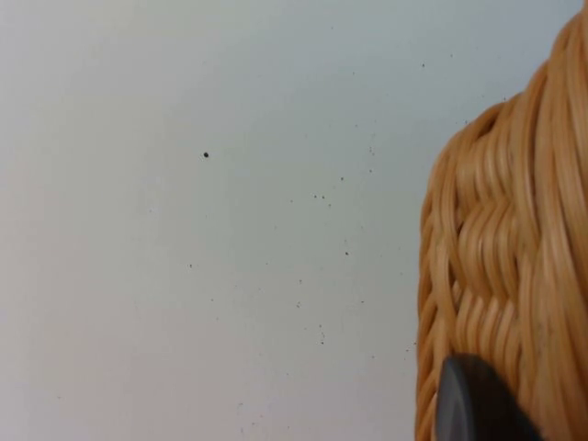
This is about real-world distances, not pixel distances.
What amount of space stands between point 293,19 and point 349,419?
219 mm

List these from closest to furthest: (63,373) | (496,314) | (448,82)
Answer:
(496,314)
(63,373)
(448,82)

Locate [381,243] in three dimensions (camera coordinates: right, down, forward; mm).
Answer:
(48, 8, 318)

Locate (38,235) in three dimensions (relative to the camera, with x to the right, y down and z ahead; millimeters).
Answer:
(-107, 2, 234)

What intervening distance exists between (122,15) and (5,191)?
102 mm

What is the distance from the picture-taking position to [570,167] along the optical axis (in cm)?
8.6

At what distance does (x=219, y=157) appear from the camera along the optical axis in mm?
280

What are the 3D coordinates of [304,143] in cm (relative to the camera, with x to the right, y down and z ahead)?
(0.4, -4.7, 30.5)

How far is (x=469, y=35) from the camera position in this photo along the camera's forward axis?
0.391 metres

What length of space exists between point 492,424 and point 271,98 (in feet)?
0.787

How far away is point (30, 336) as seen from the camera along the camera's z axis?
0.741 feet

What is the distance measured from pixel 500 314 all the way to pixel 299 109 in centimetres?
22.2

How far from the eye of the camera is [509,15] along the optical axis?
0.417 metres

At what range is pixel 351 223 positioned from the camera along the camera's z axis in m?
0.310

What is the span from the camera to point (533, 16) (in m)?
0.430

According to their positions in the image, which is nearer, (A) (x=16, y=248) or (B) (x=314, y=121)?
(A) (x=16, y=248)

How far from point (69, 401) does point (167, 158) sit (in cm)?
11.4

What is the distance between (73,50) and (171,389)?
0.157m

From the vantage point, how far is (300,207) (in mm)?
297

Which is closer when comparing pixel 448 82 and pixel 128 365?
pixel 128 365

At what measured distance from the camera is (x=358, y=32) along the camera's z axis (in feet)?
1.118

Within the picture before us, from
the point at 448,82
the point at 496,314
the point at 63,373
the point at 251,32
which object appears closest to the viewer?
the point at 496,314

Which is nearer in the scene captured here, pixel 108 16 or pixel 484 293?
pixel 484 293
